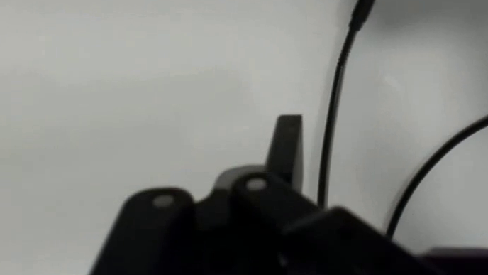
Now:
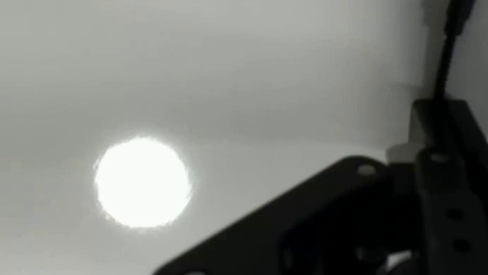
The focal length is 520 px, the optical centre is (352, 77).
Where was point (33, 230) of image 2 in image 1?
[71, 237]
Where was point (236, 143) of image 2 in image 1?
[231, 142]
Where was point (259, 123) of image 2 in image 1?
[248, 126]
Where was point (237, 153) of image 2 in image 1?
[233, 150]
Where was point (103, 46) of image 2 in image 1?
[131, 82]
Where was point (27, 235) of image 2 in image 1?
[65, 242]
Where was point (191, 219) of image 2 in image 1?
hidden
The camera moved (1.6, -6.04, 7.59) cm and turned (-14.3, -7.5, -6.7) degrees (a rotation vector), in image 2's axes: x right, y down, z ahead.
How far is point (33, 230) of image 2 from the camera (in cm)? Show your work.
In image 1: (71, 237)
Lens distortion: small
Corrected for the turn = (71, 237) rotated by (14.3, 7.5, 6.7) degrees = (154, 71)
Shift in y = 71 - 230 = -159 px
Pixels from centre = 71 - 77 = -6 px
Depth = (focal length * move down - pixels from centre * move ahead) / shift = (520 * (-6.04) - (-6) * 7.59) / (-159) = (-3140.8 - (-45.54)) / (-159) = -3095.26 / (-159) = 19.5 cm
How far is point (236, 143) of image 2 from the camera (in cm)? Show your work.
In image 1: (231, 142)
Lens distortion: small
Corrected for the turn = (231, 142) rotated by (14.3, 7.5, 6.7) degrees = (302, 1)
Shift in y = 1 - 143 = -142 px
Pixels from centre = 1 - 77 = -76 px
Depth = (focal length * move down - pixels from centre * move ahead) / shift = (520 * (-6.04) - (-76) * 7.59) / (-142) = (-3140.8 - (-576.84)) / (-142) = -2563.96 / (-142) = 18.1 cm
